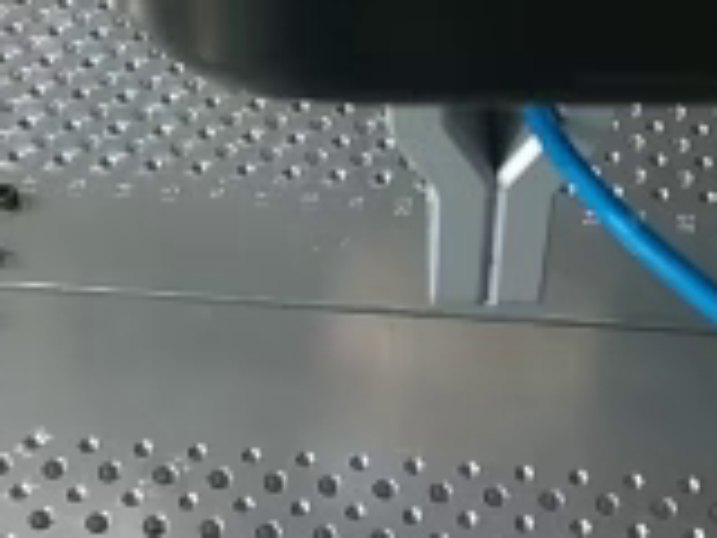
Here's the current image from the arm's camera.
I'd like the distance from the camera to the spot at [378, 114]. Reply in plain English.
About 61.0 cm from the camera.
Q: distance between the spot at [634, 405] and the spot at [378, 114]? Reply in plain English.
18.0 cm
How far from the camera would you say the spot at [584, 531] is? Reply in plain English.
I'd say 48.8 cm.
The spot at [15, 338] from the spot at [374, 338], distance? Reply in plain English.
Around 13.9 cm, point to point.
